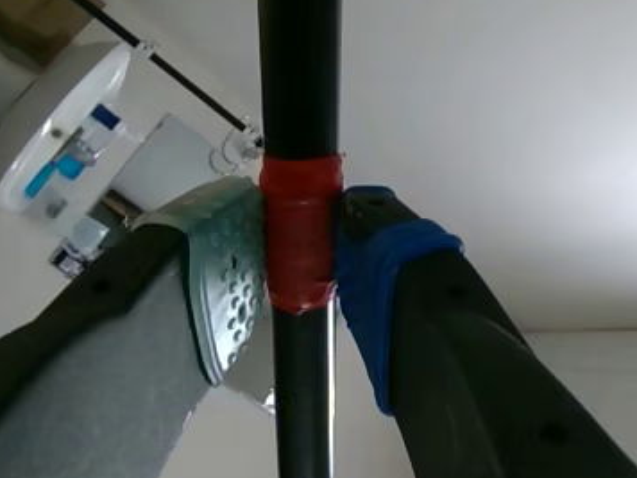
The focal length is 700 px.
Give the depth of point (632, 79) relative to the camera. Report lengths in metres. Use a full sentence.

Relative to the camera, point (632, 79) sits at a depth of 1.42 metres.

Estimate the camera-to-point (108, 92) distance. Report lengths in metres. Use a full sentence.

Looking through the camera, point (108, 92) is about 2.21 metres away.

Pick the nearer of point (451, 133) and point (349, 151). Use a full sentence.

Depth-wise, of point (451, 133) and point (349, 151), the nearer is point (451, 133).

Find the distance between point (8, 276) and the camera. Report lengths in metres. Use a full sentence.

Seen from the camera, point (8, 276) lies at a depth of 2.18 metres.

